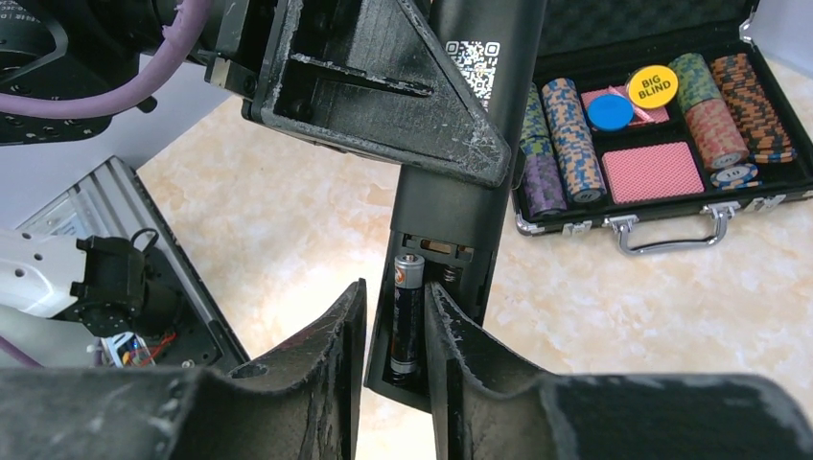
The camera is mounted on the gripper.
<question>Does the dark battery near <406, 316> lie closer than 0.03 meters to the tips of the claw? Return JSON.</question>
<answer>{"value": true}</answer>
